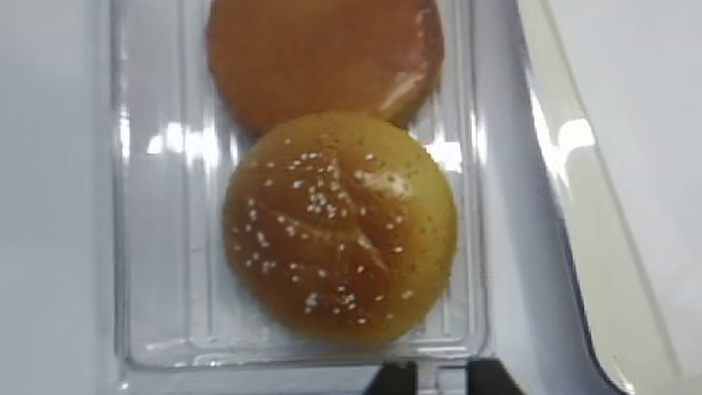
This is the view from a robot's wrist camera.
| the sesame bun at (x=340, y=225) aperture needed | 8.9 centimetres. |
